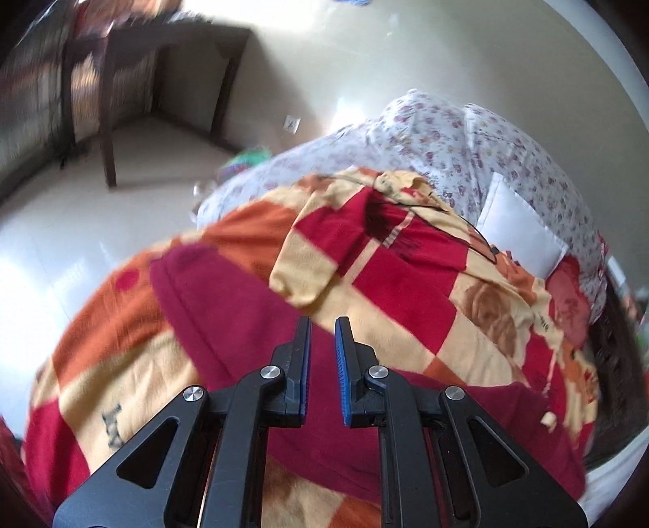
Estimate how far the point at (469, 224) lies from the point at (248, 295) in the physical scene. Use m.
0.516 m.
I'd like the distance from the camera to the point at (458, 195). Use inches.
26.5 in.
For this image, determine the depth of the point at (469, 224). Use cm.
50.1 cm.
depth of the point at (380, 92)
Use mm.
901 mm.
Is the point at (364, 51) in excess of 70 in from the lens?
Nope.
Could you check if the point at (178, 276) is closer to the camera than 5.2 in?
Nope.
